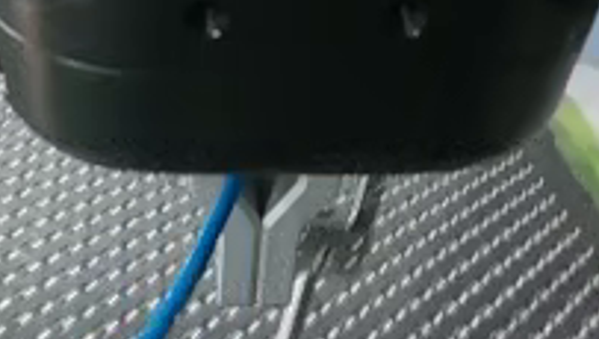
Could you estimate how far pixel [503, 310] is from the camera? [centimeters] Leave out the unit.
49.2
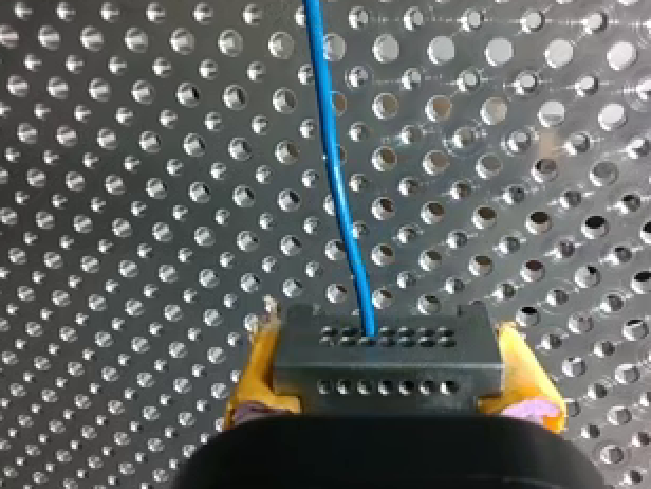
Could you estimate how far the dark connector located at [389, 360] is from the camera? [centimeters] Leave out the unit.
11.1
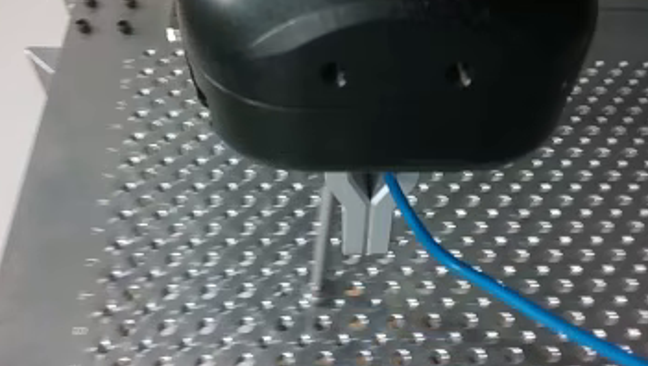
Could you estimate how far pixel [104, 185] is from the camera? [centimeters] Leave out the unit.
33.8
